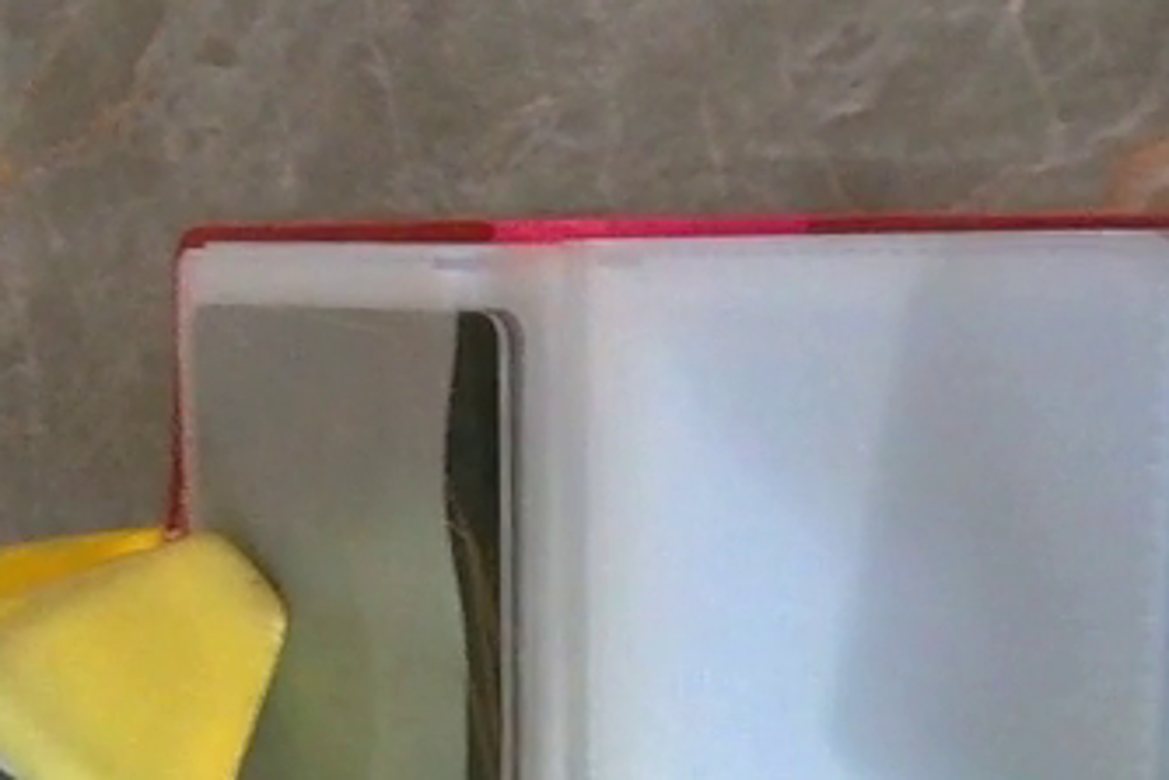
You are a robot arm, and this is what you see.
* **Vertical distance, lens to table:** 9.9 centimeters
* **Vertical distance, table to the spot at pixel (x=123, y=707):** 3.4 centimeters
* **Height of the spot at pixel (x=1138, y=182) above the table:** 0.0 centimeters
